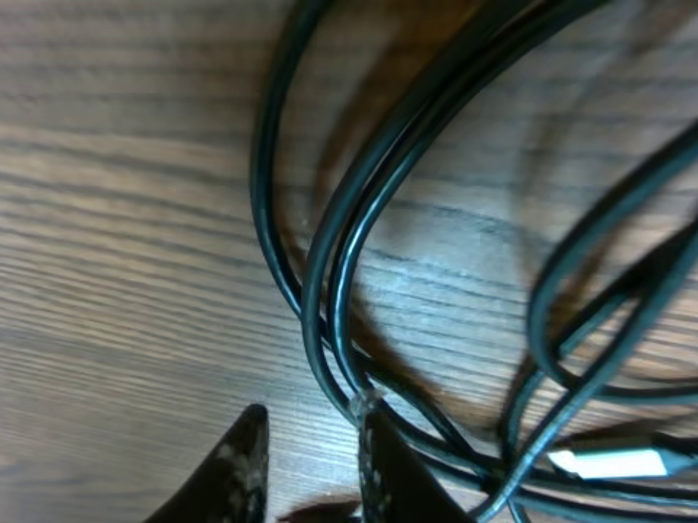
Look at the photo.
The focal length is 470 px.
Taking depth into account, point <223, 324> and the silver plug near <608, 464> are 11.6 centimeters apart.
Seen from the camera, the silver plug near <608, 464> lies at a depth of 13.7 centimeters.
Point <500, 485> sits 14.5 centimeters from the camera.
